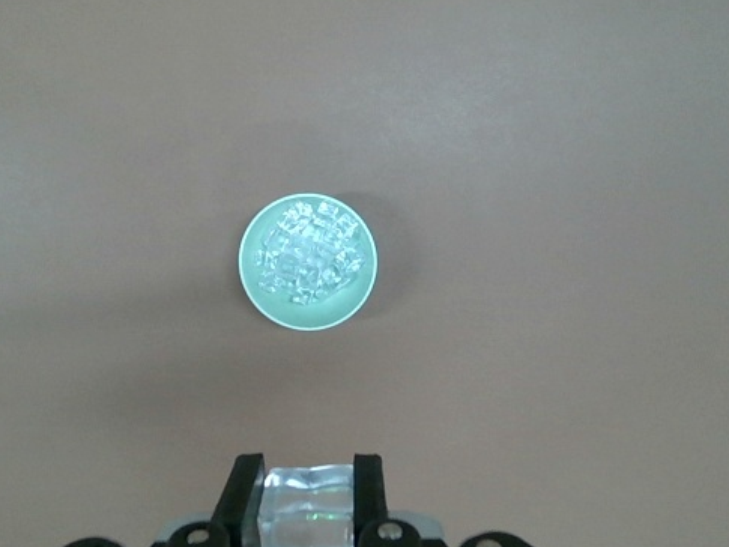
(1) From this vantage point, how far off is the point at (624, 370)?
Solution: About 0.636 m.
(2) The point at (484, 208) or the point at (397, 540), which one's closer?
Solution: The point at (397, 540).
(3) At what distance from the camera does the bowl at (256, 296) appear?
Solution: About 0.578 m.
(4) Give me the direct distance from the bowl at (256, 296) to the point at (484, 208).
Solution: About 0.251 m.
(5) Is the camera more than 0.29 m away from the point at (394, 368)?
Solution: Yes.
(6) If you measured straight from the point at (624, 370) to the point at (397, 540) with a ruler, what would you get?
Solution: About 0.592 m.
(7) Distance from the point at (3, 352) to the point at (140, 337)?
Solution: About 0.155 m.
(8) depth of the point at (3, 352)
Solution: About 0.624 m.
